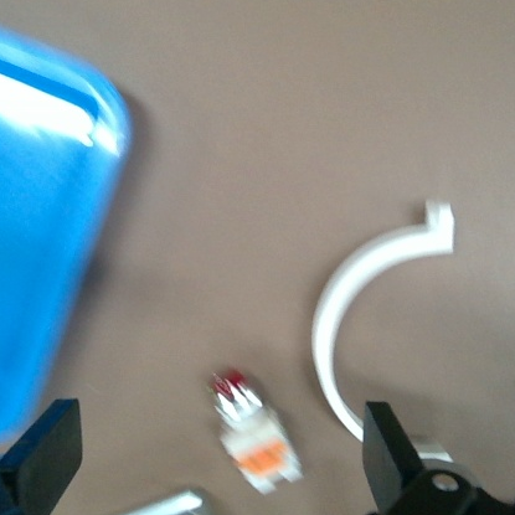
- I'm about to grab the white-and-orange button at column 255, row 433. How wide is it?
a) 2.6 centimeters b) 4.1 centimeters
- b) 4.1 centimeters
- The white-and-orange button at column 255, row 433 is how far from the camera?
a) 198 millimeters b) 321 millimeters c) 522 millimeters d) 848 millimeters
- b) 321 millimeters
